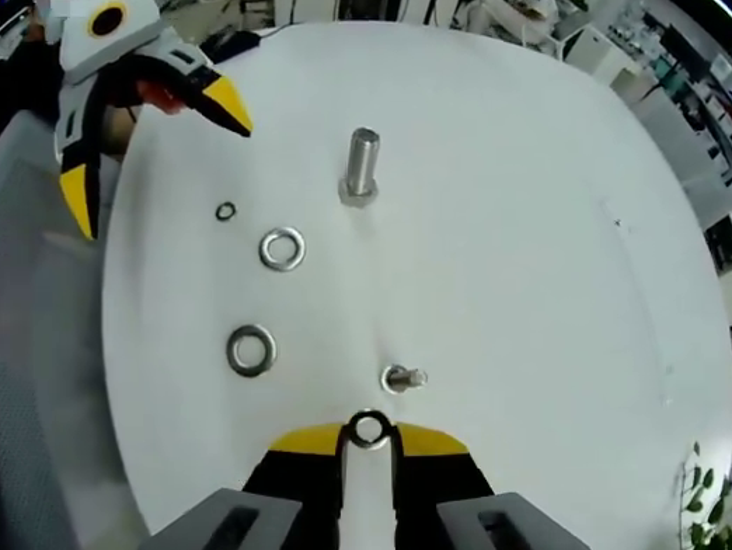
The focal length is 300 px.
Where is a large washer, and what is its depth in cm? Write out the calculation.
Location: (251, 350)
Endpoints: (251, 324), (251, 378)
Span in pixels = 378 - 324 = 54 px
Actual span ≈ 3.7 cm
Distance from the camera = focal length × actual span / span in pixels = 300 × 3.7 / 54 = 20.6 cm
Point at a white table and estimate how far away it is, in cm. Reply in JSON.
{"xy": [529, 233], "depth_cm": 24.9}
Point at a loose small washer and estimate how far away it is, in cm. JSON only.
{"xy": [223, 211], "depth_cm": 22.3}
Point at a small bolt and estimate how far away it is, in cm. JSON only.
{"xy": [403, 378], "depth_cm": 17.6}
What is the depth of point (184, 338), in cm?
19.0
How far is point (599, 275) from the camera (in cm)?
24.8
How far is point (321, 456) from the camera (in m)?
0.078
